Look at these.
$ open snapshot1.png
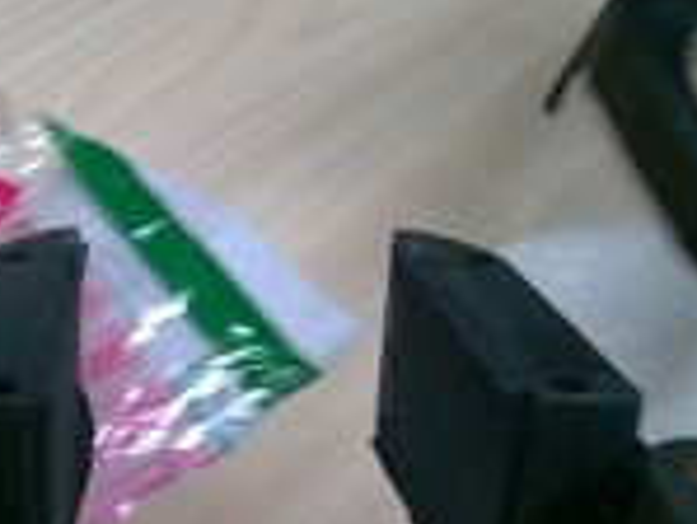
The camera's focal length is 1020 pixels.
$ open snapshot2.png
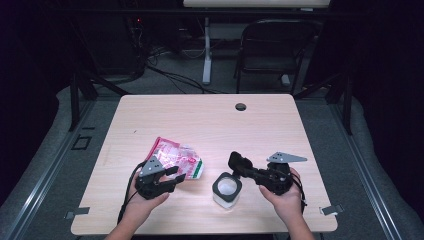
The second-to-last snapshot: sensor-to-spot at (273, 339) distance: 171 mm
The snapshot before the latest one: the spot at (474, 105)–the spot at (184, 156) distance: 92 mm
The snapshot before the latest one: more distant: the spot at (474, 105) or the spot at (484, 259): the spot at (474, 105)
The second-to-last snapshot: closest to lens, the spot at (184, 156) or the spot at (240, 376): the spot at (240, 376)
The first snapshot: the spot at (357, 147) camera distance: 288 mm
